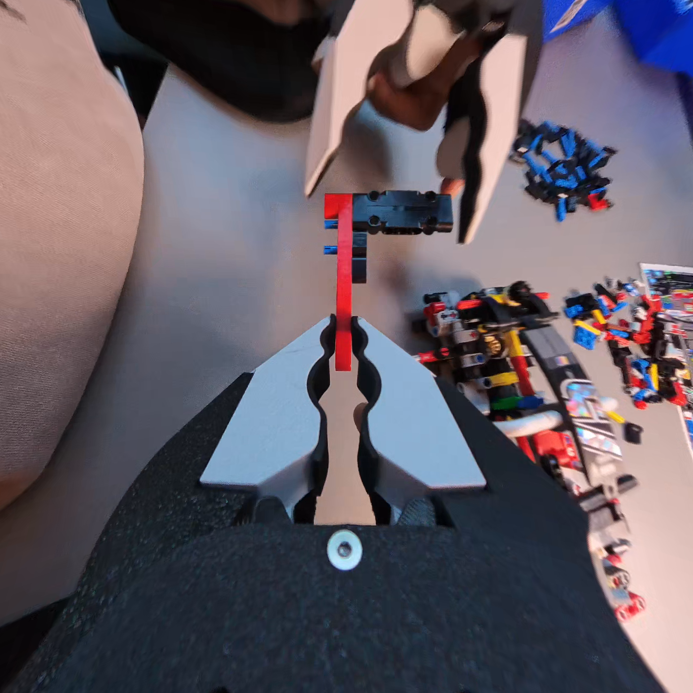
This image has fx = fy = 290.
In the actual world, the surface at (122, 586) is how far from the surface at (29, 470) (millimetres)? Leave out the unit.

134

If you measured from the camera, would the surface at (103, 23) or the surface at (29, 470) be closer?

surface at (29, 470)

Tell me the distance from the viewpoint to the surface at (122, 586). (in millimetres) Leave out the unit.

48

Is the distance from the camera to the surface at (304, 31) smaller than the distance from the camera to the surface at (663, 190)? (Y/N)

Y.

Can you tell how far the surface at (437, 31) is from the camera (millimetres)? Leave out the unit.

157

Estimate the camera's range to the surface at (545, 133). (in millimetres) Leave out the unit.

298

